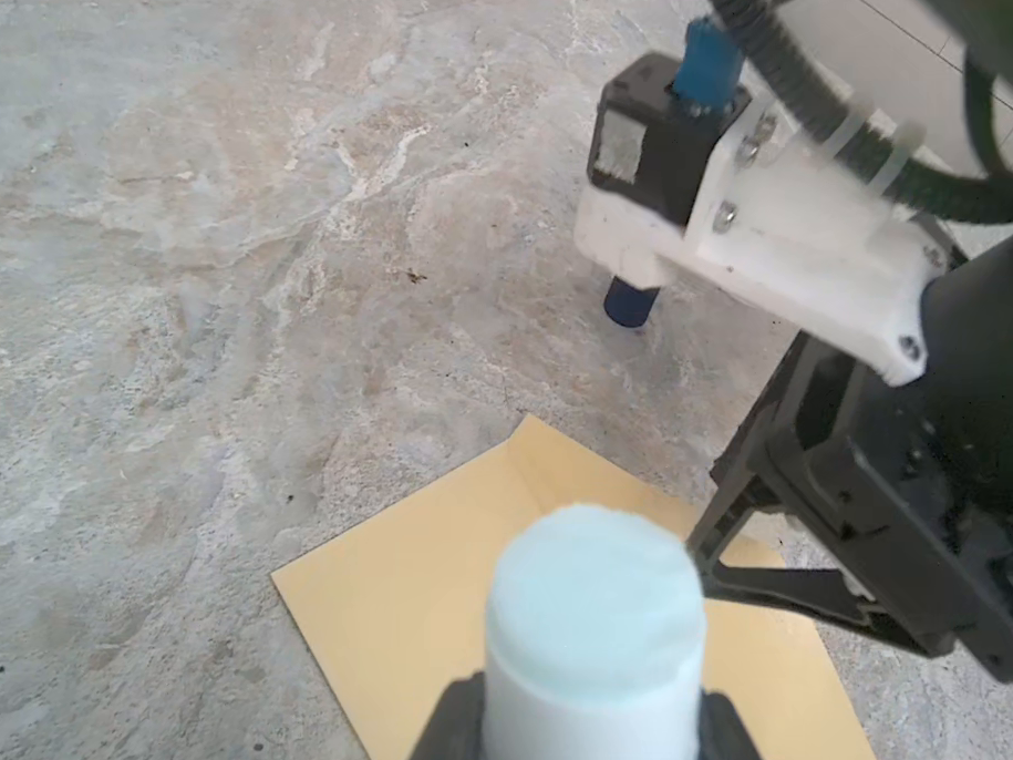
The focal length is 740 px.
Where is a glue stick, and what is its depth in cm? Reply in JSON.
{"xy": [597, 593], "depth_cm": 7.7}
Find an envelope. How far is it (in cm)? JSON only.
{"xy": [390, 588], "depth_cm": 27.5}
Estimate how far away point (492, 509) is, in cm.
30.8
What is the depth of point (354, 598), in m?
0.268
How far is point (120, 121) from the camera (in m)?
0.402
